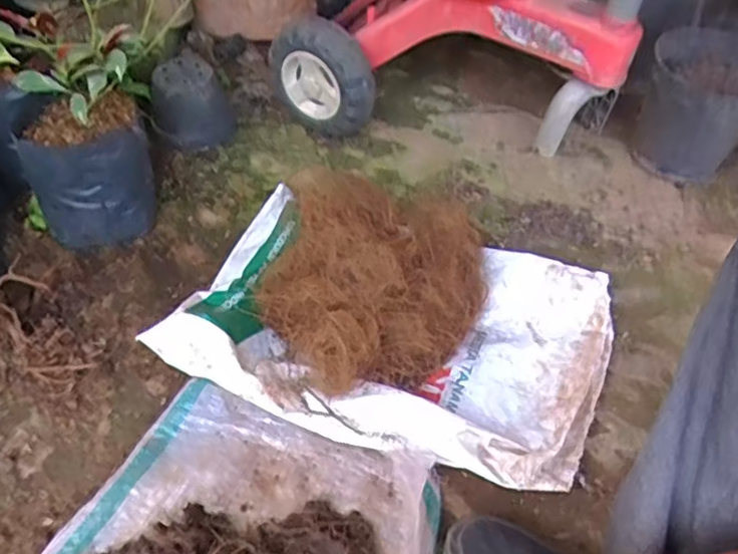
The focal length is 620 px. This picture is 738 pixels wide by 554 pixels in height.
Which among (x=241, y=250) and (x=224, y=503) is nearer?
(x=224, y=503)

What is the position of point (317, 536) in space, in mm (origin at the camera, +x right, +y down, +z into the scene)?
(-47, 236, 562)

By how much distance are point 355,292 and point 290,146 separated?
1.383ft

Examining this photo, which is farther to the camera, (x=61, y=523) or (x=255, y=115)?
(x=255, y=115)

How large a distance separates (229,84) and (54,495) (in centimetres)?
73.3

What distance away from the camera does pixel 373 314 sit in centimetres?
65.9

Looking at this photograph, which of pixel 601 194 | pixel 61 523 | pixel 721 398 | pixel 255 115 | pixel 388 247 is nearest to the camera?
pixel 721 398

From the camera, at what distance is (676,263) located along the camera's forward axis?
2.803ft

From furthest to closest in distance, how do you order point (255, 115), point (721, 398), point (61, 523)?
point (255, 115)
point (61, 523)
point (721, 398)

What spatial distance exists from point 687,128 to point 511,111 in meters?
0.272

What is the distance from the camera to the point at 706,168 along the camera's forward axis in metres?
1.025

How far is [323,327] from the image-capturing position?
0.636 meters

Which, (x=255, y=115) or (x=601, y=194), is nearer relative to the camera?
(x=601, y=194)

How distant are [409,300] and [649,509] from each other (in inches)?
13.30

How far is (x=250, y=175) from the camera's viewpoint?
3.106 ft

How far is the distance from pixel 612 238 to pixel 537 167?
0.169 m

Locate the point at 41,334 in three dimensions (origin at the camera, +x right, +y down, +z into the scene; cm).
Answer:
(-37.8, 6.7, 71.1)

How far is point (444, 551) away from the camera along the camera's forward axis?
0.575 meters

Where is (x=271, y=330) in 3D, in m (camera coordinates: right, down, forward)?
(-0.115, 0.063, 0.725)

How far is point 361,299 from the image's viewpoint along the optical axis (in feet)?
2.175

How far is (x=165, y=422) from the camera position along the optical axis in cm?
63.5

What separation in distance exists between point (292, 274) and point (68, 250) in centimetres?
32.7

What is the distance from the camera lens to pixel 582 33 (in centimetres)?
79.8
